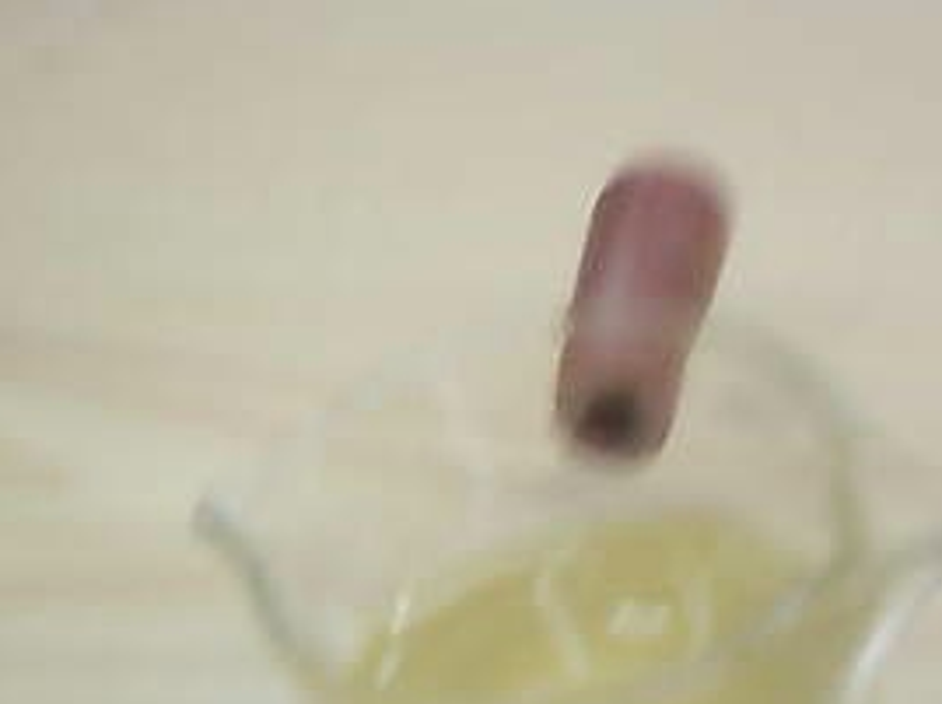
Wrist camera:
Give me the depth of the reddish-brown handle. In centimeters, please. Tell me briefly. The depth at the reddish-brown handle is 20.1 centimeters.
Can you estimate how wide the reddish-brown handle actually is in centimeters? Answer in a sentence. A grasp on the reddish-brown handle requires a jaw opening of about 1.5 centimeters.
